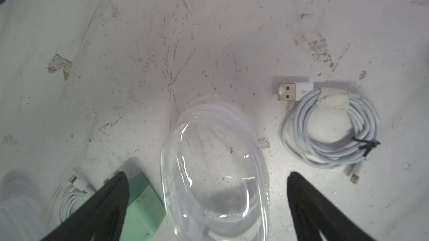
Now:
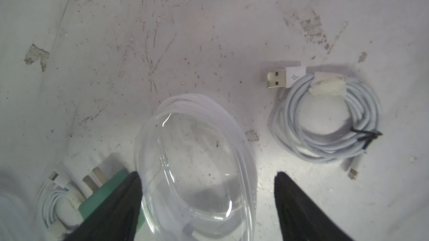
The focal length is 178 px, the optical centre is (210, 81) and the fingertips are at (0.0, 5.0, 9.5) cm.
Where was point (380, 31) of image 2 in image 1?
[378, 53]
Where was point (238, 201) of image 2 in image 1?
[250, 203]
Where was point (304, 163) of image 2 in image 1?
[311, 169]
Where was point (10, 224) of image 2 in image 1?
[28, 225]
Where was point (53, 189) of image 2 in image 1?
[71, 192]
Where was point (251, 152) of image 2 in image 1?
[262, 157]
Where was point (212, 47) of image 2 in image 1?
[228, 62]
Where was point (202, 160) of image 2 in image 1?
[216, 165]
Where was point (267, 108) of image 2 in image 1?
[277, 118]
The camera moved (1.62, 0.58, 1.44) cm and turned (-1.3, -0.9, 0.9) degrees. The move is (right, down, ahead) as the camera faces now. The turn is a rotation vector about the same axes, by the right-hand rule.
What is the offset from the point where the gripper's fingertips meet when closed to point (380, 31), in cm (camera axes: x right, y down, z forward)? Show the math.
In image 1: (378, 53)
Lens distortion: small, but non-square pixels can throw off triangulation
Depth ~ 11.2 cm
Right of the camera ~ 10.8 cm
Down from the camera ~ -3.0 cm
From the fingertips = (right, down, depth) - fingertips = (10.8, -3.0, 11.2) - (0.0, 5.0, 9.5) = (10.8, -8.0, 1.7) cm
If I closed now, would that point be between the fingertips? no
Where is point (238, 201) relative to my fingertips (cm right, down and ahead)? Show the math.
In image 1: (250, 203)
Lens distortion: small
Corrected for the turn = (250, 203) rotated by (1.3, 0.9, -0.9) degrees = (254, 197)
Disparity in x = 254 - 238 = 16 px
Pixels from centre = 254 - 210 = 44 px
Depth = (focal length * move right - pixels from centre * move ahead) / disparity = (178 * 1.62 - 44 * 1.44) / 16 = (288.36 - 63.36) / 16 = 225 / 16 = 14.1 cm
Right of the camera ~ 2.3 cm
Down from the camera ~ 8.9 cm
From the fingertips = (right, down, depth) - fingertips = (2.3, 8.9, 14.1) - (0.0, 5.0, 9.5) = (2.3, 3.9, 4.6) cm
If I closed now, would that point be between the fingertips? no
